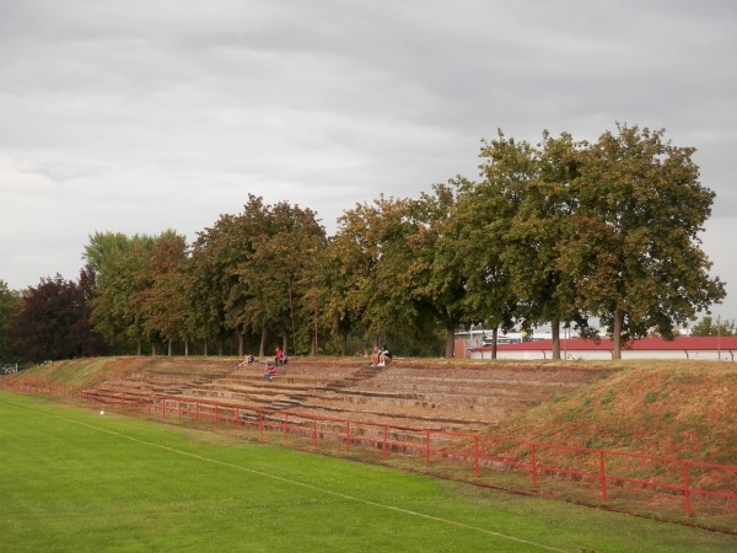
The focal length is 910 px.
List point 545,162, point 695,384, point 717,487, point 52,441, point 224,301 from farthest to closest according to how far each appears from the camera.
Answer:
point 224,301 → point 545,162 → point 52,441 → point 695,384 → point 717,487

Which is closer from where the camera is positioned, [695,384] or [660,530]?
[660,530]

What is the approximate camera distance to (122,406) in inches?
2153

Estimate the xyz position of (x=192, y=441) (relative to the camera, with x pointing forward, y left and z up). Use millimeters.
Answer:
(34906, 6768, -6343)

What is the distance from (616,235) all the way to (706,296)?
5.03m

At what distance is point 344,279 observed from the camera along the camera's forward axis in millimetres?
61188

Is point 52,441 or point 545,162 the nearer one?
point 52,441

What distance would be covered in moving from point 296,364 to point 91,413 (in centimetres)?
1416

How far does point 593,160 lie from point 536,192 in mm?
3784

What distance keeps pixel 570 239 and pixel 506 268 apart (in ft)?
15.1

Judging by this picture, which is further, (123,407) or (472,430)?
(123,407)

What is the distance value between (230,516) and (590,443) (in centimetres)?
1219

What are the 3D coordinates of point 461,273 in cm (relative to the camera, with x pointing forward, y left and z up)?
(5038, -514, 17)

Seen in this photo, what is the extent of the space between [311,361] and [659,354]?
104ft

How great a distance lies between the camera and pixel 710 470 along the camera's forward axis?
22.1m

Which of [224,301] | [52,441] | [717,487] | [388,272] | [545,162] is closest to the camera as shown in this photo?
[717,487]

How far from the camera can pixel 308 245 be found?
69.5 m

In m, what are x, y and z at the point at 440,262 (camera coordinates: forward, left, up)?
(50.22, -3.97, 0.78)

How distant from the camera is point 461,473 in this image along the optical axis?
25.9 metres

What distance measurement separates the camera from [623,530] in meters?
18.0

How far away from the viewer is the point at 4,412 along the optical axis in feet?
165

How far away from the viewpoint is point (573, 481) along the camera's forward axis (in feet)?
79.3

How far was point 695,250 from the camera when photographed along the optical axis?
3997 cm
